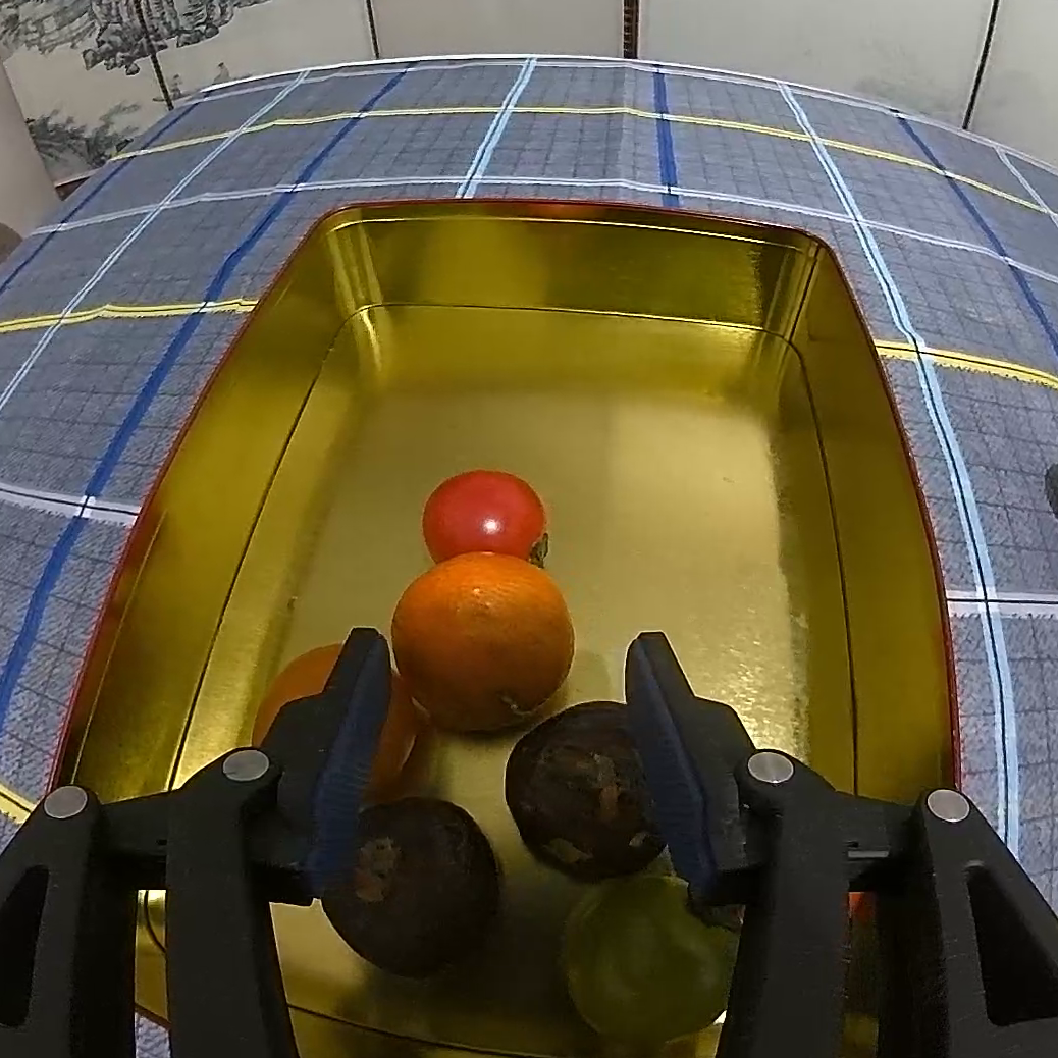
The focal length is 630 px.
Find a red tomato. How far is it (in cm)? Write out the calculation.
Location: (476, 512)
Edges: (423, 514), (545, 518)
Apparent size = √((545 - 423)² + (518 - 514)²) = 122 px
Physical size ≈ 3.0 cm
Distance = focal length · physical size / apparent size = 630 · 3.0 / 122 = 15.5 cm
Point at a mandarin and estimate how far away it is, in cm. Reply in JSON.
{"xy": [481, 627], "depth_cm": 12.3}
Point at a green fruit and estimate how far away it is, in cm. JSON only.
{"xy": [645, 971], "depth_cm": 8.5}
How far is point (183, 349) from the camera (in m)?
0.240
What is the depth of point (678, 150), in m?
0.319
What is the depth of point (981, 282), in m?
0.243
